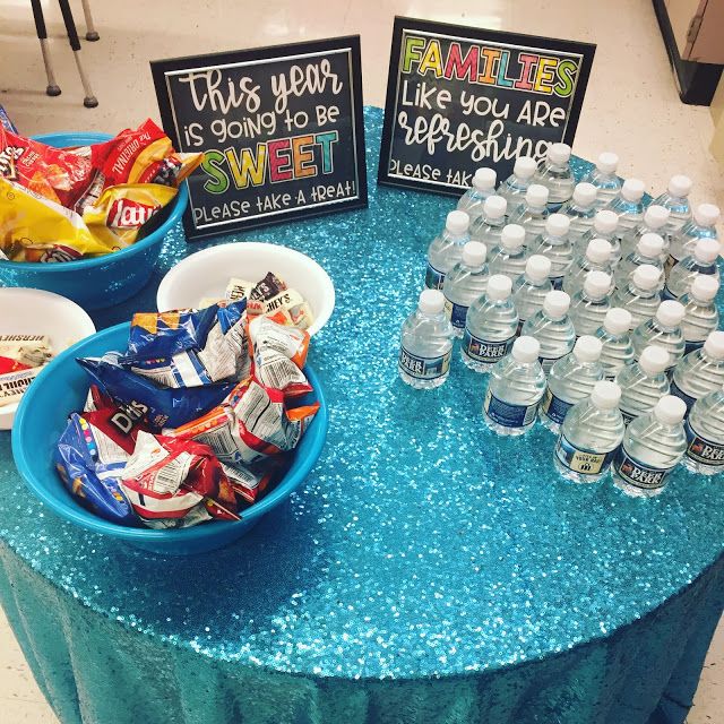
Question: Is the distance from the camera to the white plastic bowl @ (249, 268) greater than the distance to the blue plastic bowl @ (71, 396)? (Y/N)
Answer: Y

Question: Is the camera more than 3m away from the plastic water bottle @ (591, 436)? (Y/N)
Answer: N

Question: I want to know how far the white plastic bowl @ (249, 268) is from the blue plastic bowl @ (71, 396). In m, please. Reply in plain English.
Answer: Taking depth into account, the white plastic bowl @ (249, 268) and the blue plastic bowl @ (71, 396) are 0.30m apart.

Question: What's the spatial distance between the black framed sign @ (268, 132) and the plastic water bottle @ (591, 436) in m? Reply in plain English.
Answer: The distance of the black framed sign @ (268, 132) from the plastic water bottle @ (591, 436) is about 0.57m.

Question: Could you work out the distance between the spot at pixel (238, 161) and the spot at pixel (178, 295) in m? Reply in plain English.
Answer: The segment joining the spot at pixel (238, 161) and the spot at pixel (178, 295) has a length of 0.24m.

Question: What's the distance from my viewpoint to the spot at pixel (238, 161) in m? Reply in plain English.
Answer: Relative to the camera, the spot at pixel (238, 161) sits at a depth of 1.55m.

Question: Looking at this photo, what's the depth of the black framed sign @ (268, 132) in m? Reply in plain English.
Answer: The black framed sign @ (268, 132) has a depth from the camera of 1.55m.

